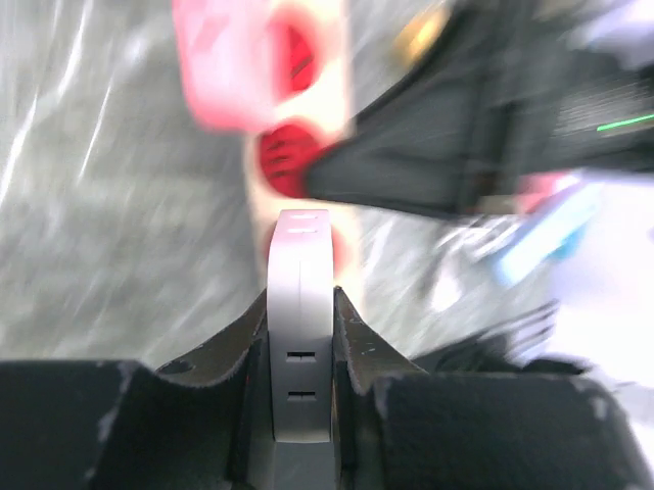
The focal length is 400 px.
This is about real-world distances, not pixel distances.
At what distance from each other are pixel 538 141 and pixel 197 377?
0.504ft

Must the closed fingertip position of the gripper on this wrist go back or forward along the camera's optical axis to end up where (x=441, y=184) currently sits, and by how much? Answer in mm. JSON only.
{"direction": "forward", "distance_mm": 25}

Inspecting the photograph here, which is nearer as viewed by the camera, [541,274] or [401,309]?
[401,309]

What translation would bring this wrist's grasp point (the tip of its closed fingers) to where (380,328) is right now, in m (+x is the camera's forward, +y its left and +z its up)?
(0.272, -0.064, -0.067)

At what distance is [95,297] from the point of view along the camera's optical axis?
236 mm

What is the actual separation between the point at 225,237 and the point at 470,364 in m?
0.407

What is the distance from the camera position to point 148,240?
0.823ft

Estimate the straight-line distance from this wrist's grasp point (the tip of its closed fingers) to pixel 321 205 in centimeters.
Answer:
5.3

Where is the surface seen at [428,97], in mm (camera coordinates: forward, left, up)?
(163, -42, 61)

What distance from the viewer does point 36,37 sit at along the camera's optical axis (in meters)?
0.198

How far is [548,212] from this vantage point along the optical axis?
1.695 ft

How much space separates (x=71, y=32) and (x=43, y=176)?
0.077 meters

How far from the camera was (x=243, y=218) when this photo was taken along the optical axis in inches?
11.54

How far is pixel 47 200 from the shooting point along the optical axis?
0.212 meters

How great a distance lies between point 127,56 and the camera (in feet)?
0.740

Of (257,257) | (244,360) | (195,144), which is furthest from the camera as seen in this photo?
(257,257)

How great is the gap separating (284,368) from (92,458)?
71mm

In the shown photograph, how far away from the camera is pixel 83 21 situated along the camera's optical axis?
0.210 meters

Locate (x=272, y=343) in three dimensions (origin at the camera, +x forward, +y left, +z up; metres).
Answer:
(0.100, 0.013, -0.024)

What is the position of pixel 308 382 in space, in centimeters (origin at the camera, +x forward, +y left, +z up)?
(10.1, 0.4, -3.4)

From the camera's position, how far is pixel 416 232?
434 mm

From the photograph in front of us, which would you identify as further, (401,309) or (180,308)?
(401,309)

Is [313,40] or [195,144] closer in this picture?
[313,40]

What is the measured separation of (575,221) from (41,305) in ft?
1.910

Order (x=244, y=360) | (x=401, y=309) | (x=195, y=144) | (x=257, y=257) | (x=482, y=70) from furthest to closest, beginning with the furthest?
1. (x=401, y=309)
2. (x=257, y=257)
3. (x=195, y=144)
4. (x=482, y=70)
5. (x=244, y=360)

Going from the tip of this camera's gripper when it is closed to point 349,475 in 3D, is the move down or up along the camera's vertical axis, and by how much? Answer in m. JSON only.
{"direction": "down", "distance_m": 0.021}
